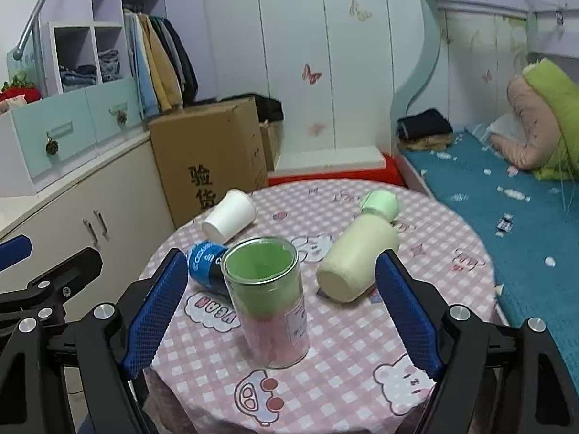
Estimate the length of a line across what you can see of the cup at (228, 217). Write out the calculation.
Actual size ≈ 6.1 cm
Opposite edges: (215, 207), (242, 229)
Size in the image = sqrt((242 - 215)^2 + (229 - 207)^2) = 35 px
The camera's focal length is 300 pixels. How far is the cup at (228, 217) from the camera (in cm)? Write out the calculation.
Depth = focal length * actual size / size in the image = 300 * 6.1 / 35 = 52.3 cm
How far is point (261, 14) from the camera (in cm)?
161.7
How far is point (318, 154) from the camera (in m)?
1.82
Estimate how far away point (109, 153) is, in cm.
105.5
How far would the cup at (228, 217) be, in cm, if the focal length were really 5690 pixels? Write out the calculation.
Depth = focal length * actual size / size in the image = 5690 * 6.1 / 35 = 991.7 cm
